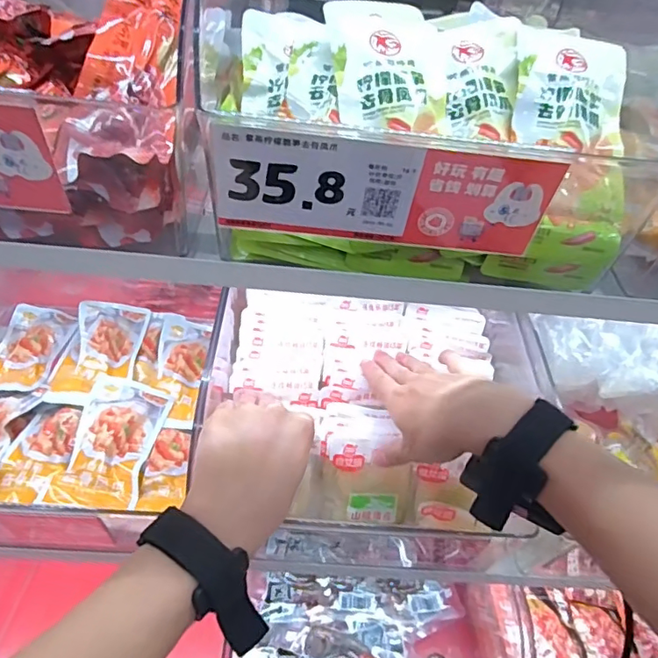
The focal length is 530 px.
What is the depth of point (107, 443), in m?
0.44
